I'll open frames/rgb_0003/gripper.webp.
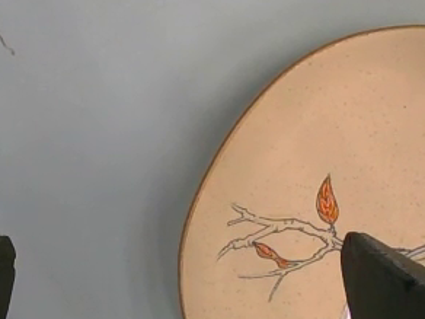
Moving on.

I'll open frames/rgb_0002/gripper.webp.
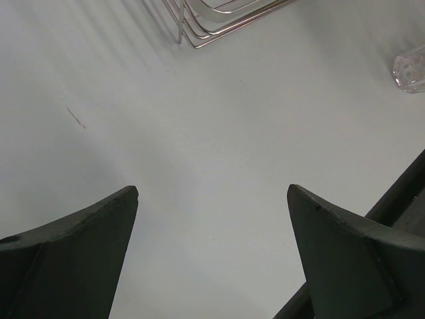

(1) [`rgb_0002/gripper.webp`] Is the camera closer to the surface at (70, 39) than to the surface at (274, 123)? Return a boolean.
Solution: true
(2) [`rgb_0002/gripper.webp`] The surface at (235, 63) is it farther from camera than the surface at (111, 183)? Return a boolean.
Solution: true
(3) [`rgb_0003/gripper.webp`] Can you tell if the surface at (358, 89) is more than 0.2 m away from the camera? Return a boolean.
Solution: true
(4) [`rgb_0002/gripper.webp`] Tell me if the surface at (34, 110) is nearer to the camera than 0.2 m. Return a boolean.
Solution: false
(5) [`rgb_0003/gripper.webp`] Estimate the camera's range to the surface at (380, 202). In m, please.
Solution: 0.261 m
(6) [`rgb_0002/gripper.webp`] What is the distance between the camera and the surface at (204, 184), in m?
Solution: 0.291 m
